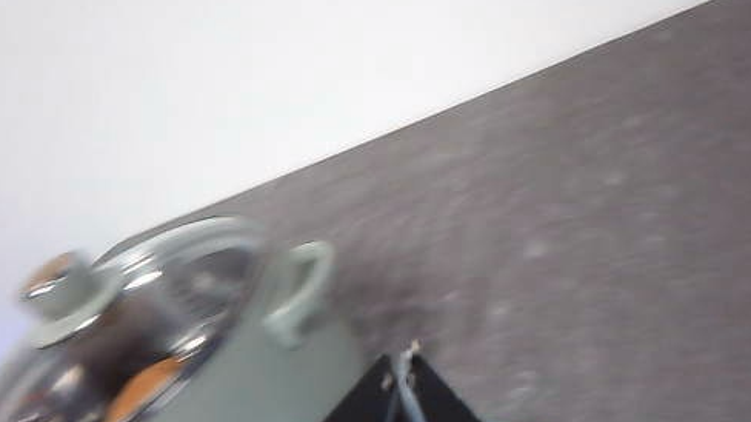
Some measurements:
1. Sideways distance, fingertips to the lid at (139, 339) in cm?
About 19.1 cm left, I think.
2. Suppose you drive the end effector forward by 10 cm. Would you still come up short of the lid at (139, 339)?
yes
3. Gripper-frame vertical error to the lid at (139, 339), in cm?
The gripper should go 18.2 cm down.
